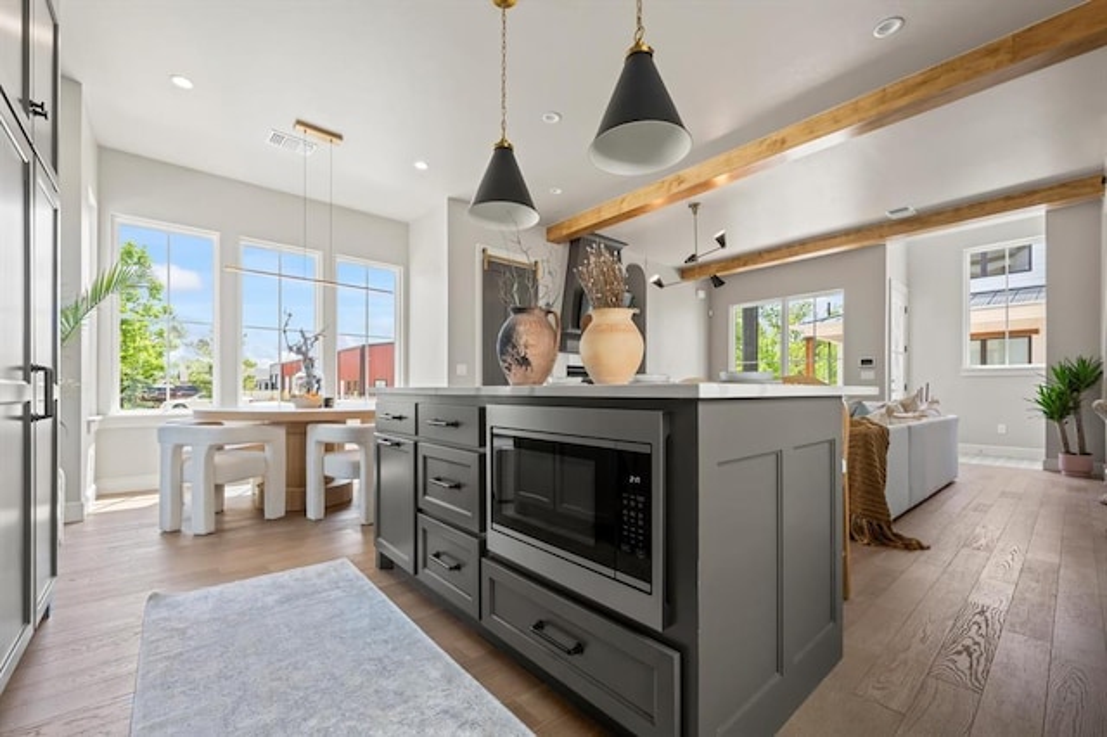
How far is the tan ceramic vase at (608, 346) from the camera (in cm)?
158.2
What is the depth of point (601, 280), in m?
1.61
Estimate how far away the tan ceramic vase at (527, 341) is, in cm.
179.3
